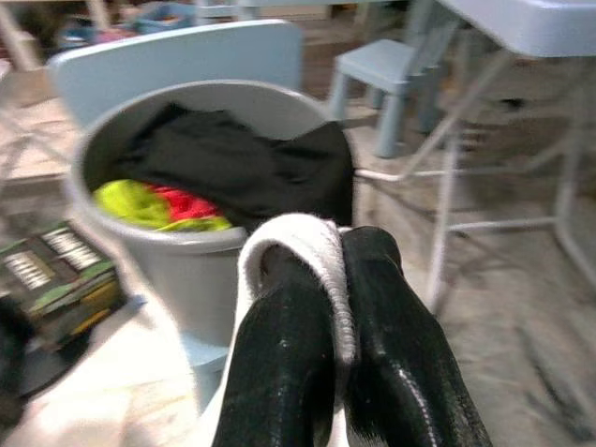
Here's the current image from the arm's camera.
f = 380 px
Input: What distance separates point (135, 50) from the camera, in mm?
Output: About 498 millimetres.
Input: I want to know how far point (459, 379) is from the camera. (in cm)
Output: About 6.1 centimetres.
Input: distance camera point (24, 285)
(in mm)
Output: About 800 millimetres.
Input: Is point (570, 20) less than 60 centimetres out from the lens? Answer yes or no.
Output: Yes.
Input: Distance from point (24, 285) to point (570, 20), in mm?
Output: About 994 millimetres.
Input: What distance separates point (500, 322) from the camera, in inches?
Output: About 35.7 inches.
